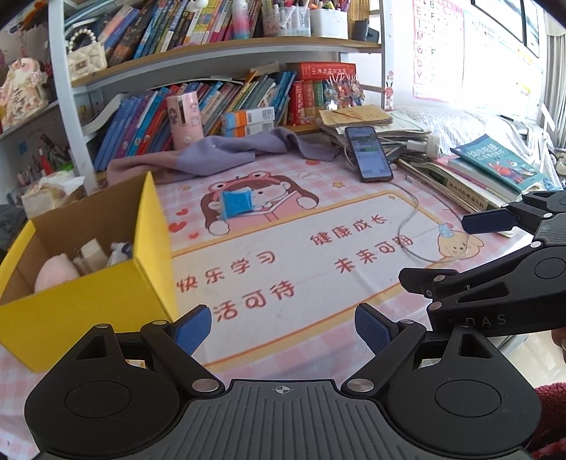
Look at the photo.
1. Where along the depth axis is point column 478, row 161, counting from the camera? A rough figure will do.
Maybe 0.43 m.
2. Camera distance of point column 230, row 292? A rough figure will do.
0.31 m.
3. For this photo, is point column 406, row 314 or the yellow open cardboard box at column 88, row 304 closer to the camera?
the yellow open cardboard box at column 88, row 304
